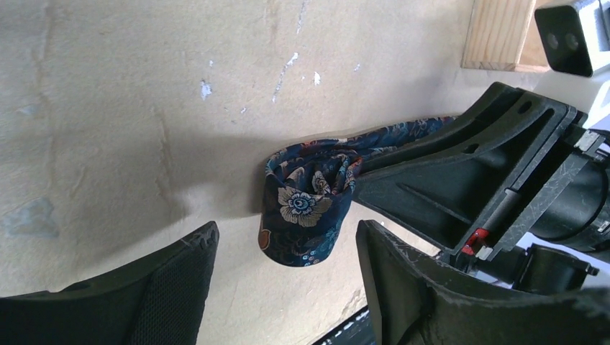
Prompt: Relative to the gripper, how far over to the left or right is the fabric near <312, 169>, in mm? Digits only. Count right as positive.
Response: +9

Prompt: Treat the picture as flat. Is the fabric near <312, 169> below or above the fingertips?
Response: above

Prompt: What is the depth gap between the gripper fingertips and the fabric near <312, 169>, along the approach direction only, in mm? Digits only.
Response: 40

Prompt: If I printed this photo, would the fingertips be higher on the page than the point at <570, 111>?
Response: no

